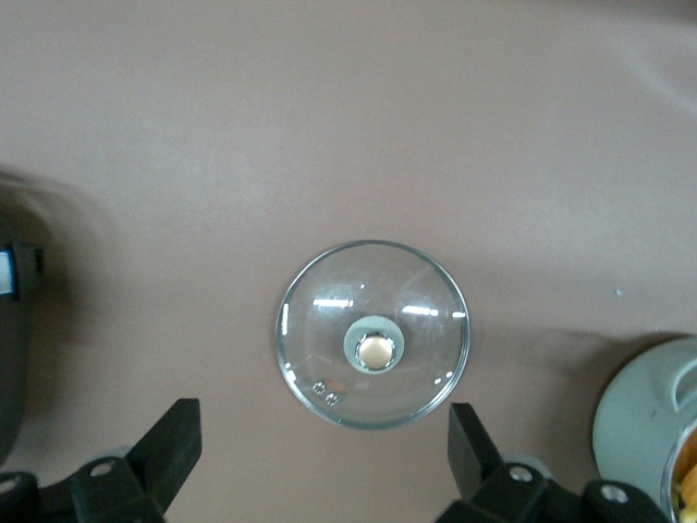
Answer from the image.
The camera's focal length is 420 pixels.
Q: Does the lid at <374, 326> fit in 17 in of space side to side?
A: yep
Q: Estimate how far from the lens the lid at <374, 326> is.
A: 493 mm
